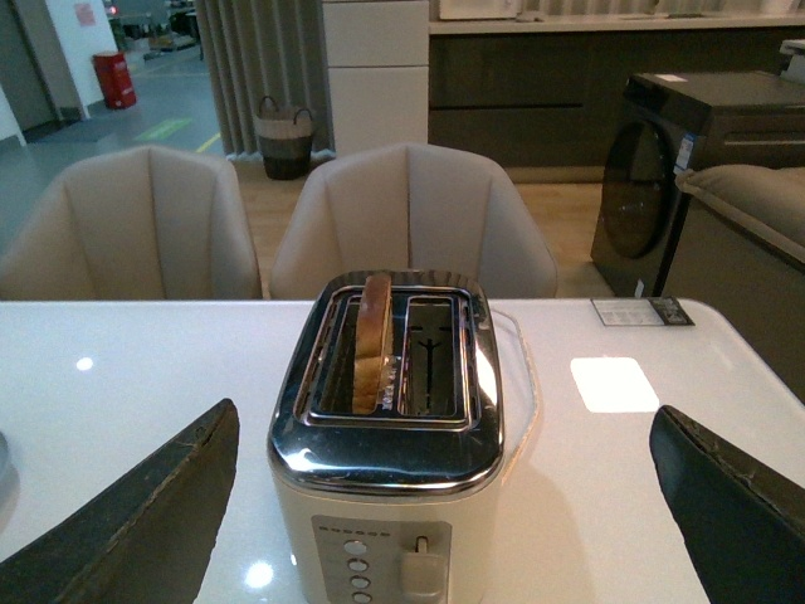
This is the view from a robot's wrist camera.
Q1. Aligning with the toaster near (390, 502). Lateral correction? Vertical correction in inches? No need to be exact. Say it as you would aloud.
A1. left: one inch, down: seven inches

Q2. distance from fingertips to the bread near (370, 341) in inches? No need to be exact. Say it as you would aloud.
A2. ten inches

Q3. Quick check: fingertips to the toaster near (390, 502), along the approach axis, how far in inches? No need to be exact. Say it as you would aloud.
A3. four inches

